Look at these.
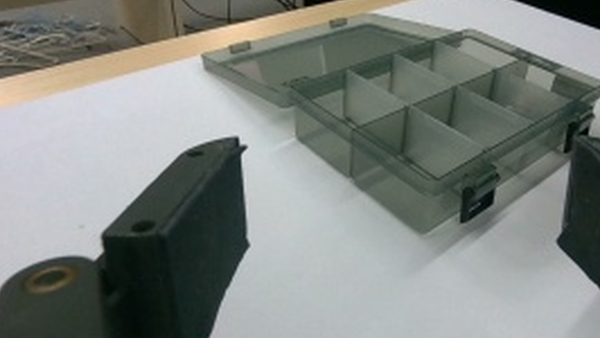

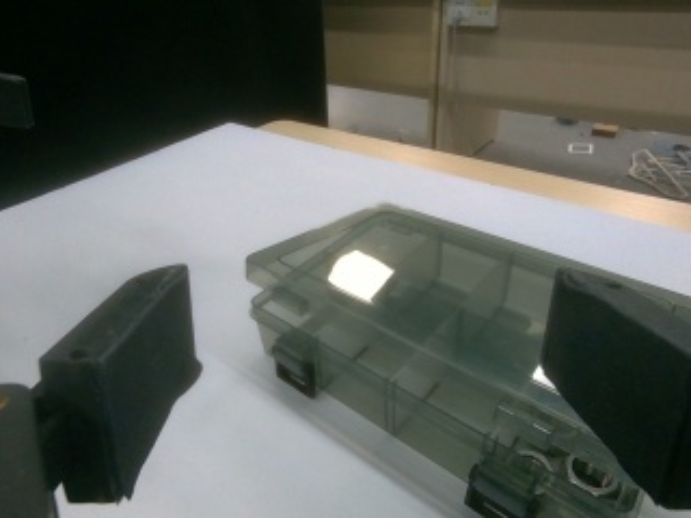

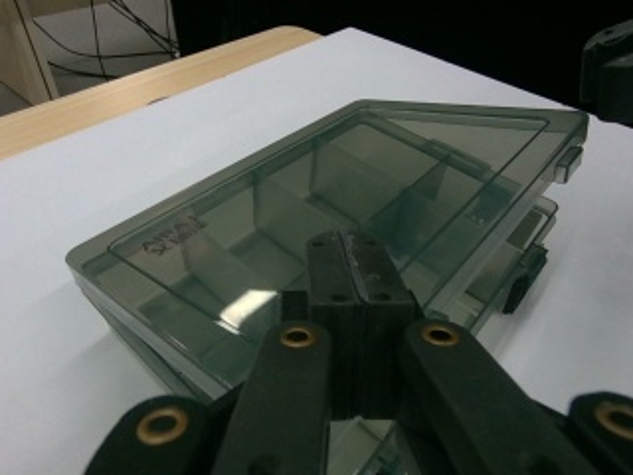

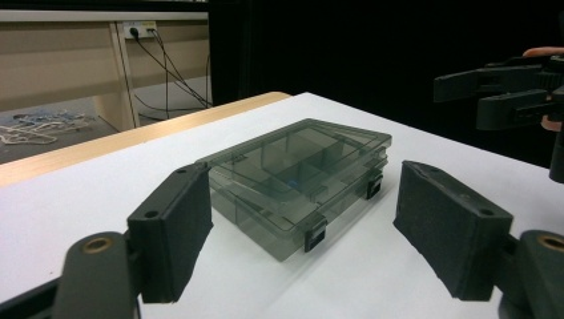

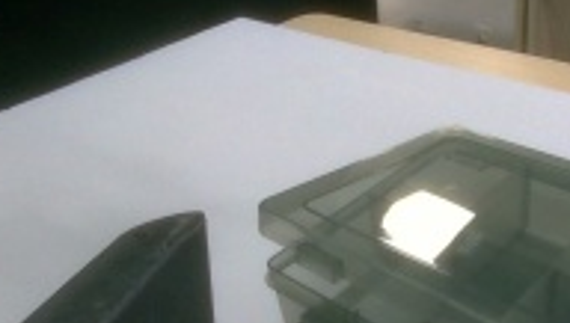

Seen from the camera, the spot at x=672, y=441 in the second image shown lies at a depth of 7.1 cm.
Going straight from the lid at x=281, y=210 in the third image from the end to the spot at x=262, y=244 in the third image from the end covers 2.3 cm.
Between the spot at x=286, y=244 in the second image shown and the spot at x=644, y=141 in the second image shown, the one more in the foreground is the spot at x=286, y=244 in the second image shown.
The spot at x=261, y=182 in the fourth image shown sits 29.0 cm from the camera.
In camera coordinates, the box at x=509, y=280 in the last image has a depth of 25.2 cm.
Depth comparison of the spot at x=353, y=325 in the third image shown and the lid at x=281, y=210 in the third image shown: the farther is the lid at x=281, y=210 in the third image shown.
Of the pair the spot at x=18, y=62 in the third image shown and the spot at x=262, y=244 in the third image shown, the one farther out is the spot at x=18, y=62 in the third image shown.
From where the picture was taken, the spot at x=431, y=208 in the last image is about 29.3 cm away.
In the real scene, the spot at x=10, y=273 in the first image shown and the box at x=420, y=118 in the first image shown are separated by 23.4 cm, point to point.
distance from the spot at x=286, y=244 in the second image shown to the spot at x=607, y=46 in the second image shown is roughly 150.4 cm
